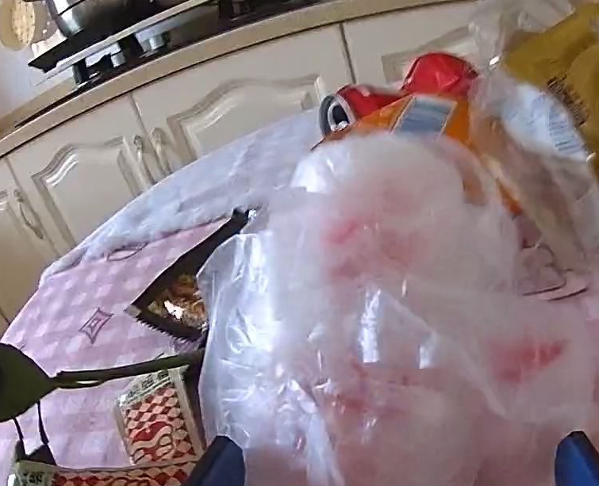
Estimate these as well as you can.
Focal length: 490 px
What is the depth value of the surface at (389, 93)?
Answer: Roughly 28.6 centimetres.
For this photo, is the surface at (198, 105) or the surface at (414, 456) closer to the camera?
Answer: The surface at (414, 456).
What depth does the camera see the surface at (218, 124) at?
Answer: Roughly 86.8 centimetres.
